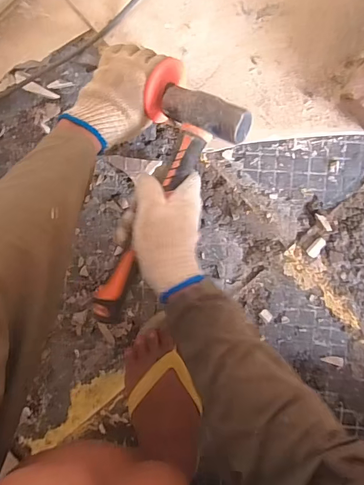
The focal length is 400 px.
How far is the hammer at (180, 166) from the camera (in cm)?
45.7
